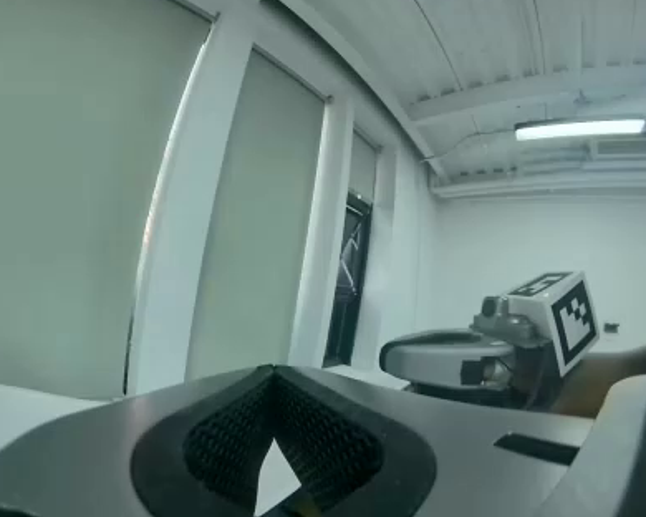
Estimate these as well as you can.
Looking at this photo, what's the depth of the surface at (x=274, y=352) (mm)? It's roughly 1565 mm from the lens.
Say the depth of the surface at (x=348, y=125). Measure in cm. It's about 176.4 cm away.
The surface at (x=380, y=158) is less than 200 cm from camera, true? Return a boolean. false
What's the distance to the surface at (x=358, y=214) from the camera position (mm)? It's roughly 2350 mm from the lens.
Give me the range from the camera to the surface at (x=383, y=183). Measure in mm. Estimated at 2403 mm.
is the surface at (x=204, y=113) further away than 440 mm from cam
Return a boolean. true
